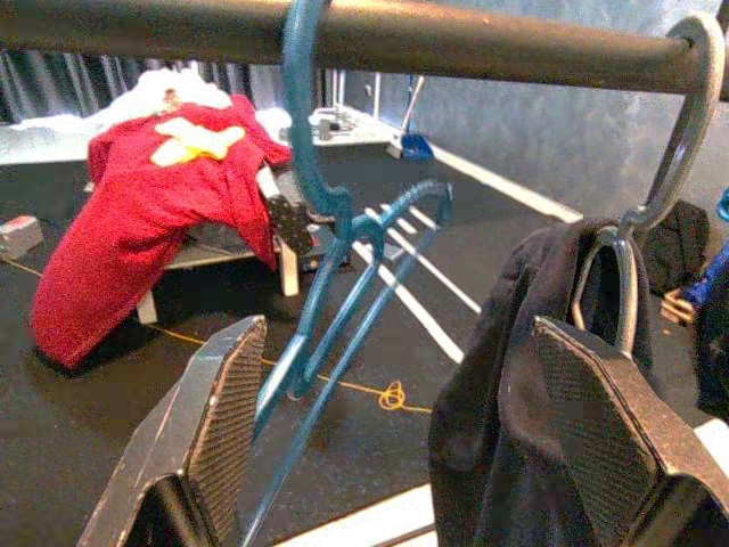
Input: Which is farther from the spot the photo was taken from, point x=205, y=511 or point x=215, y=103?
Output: point x=215, y=103
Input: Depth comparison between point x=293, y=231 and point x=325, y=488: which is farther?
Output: point x=293, y=231
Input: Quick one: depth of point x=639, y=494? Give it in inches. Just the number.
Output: 2.7
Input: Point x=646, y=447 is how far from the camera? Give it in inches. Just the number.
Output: 2.7
